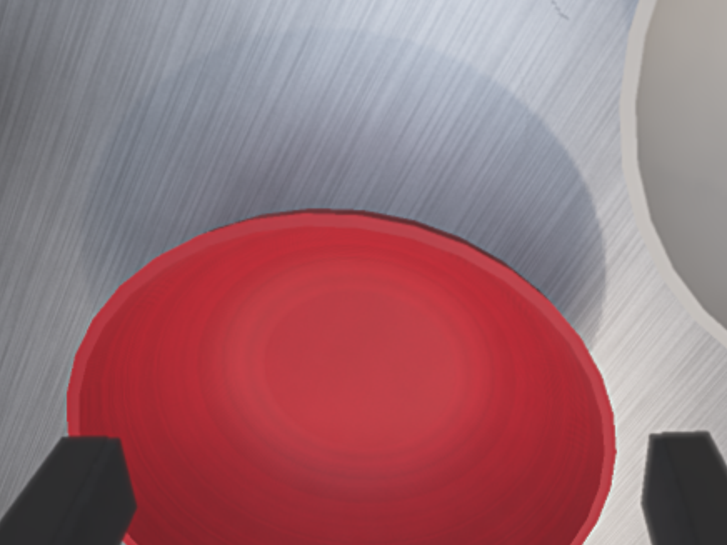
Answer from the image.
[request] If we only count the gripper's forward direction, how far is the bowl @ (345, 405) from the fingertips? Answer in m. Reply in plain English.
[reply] Moving straight along its axis, the tool tip reaches the level of the bowl @ (345, 405) after 0.117 m.
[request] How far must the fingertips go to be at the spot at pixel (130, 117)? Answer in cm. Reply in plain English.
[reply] The spot at pixel (130, 117) sits 14.2 cm from the gripper's fingertips.
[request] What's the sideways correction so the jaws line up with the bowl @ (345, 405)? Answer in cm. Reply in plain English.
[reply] The side-to-side move that centers the gripper on the bowl @ (345, 405) is 2.2 cm left.
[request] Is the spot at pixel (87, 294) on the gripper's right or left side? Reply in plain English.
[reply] To reach the spot at pixel (87, 294), the hand has to go left.
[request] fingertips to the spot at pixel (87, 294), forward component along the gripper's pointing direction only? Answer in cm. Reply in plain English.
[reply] The spot at pixel (87, 294) lies ahead of the gripper tips, along the gripper axis, by 12.3 cm.
